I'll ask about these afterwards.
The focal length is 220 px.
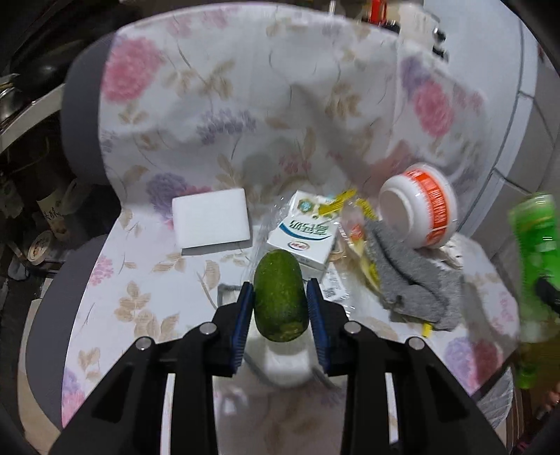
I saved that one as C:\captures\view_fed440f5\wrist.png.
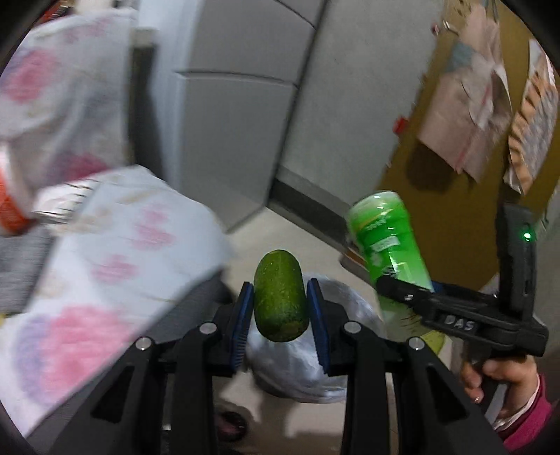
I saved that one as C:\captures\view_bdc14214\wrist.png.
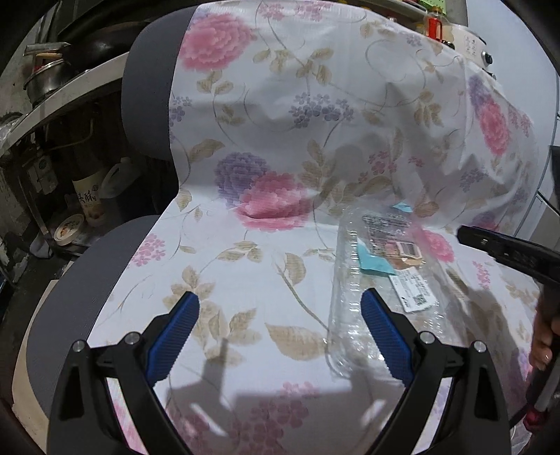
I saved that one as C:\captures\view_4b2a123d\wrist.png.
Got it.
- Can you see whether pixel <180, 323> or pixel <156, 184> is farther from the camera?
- When pixel <180, 323> and pixel <156, 184> are compared by camera distance, the farther is pixel <156, 184>.
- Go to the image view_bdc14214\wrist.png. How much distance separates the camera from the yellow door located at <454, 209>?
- The yellow door located at <454, 209> is at a depth of 24.0 inches.
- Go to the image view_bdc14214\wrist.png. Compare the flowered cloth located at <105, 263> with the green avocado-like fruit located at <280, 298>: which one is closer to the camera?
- Depth-wise, of the flowered cloth located at <105, 263> and the green avocado-like fruit located at <280, 298>, the nearer is the green avocado-like fruit.
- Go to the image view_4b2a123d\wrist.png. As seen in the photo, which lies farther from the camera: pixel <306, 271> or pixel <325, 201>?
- Measured from the camera, the farther of pixel <306, 271> and pixel <325, 201> is pixel <325, 201>.
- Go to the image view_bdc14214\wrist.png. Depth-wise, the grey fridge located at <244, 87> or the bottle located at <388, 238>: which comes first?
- In the depth comparison of the grey fridge located at <244, 87> and the bottle located at <388, 238>, the closer one is the bottle.
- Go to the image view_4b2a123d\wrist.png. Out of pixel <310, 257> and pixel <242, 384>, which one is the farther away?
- Between pixel <310, 257> and pixel <242, 384>, the more distant from the lens is pixel <310, 257>.
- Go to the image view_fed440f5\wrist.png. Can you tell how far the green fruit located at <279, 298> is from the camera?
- Seen from the camera, the green fruit located at <279, 298> lies at a depth of 4.2 inches.
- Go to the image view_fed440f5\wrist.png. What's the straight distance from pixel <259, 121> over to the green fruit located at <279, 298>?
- Pixel <259, 121> and the green fruit located at <279, 298> are 8.8 inches apart.
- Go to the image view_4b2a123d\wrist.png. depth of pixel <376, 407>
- The z-distance from the camera to pixel <376, 407> is 4.3 inches.
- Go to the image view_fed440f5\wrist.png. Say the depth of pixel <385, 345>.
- From where the picture was taken, pixel <385, 345> is about 2.4 inches away.
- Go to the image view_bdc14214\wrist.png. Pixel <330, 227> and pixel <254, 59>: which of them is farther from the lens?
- Comparing pixel <330, 227> with pixel <254, 59>, the object at greater depth is pixel <330, 227>.
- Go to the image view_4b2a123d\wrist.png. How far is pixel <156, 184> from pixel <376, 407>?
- The estimated distance from pixel <376, 407> to pixel <156, 184> is 16.0 inches.
